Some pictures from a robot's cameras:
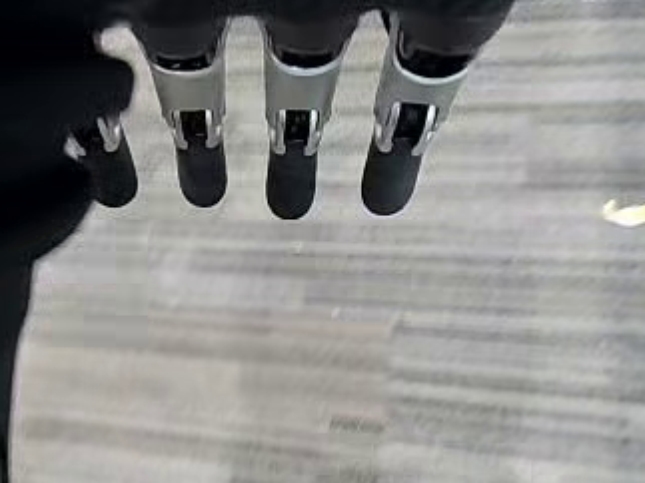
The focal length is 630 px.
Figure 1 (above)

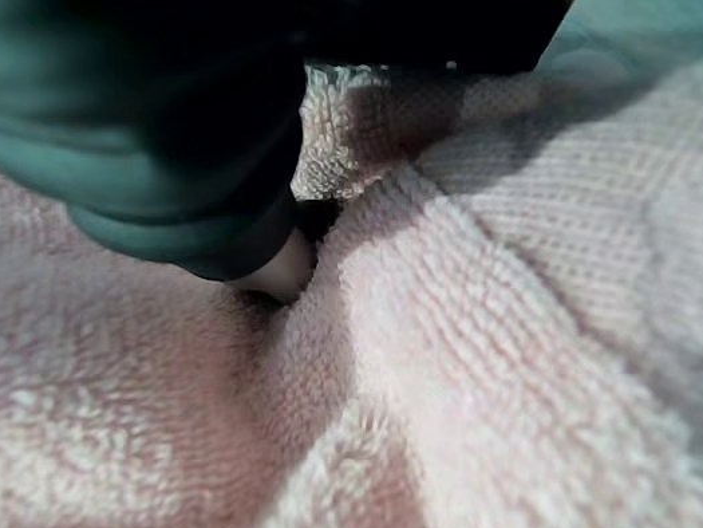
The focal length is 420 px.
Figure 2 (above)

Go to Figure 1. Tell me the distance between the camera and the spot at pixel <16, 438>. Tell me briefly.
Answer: That's 0.693 meters.
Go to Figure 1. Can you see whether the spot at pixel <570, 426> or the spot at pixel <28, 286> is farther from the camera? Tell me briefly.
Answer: My answer is the spot at pixel <570, 426>.
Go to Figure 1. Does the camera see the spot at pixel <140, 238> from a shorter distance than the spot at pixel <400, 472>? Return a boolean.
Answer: false
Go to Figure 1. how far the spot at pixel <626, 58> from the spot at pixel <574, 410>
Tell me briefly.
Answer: Somewhere around 0.385 meters.
